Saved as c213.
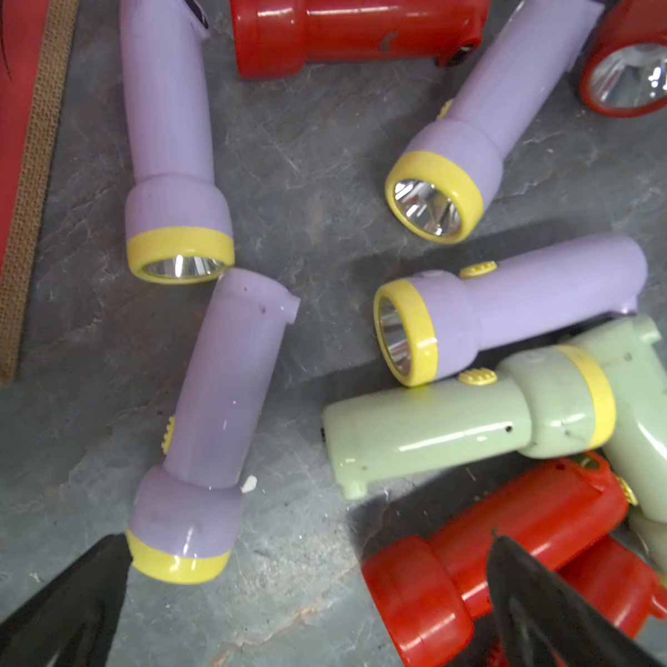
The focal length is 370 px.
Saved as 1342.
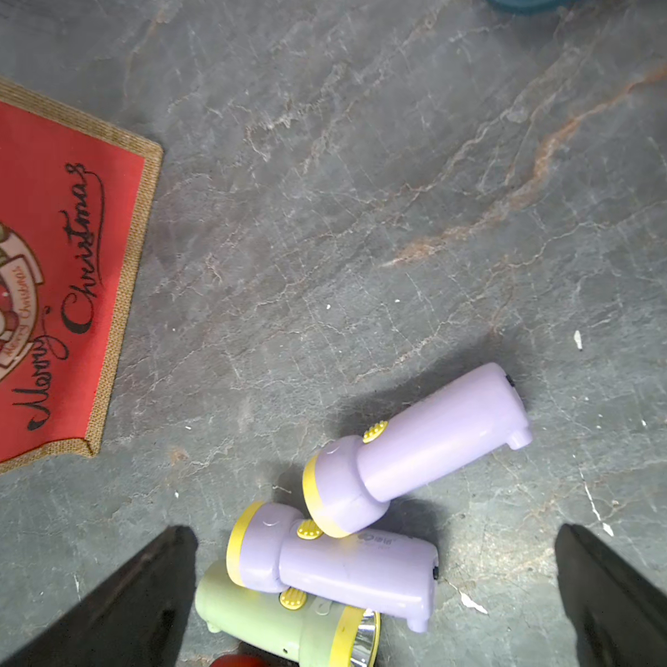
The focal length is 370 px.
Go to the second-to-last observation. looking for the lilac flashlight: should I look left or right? Left.
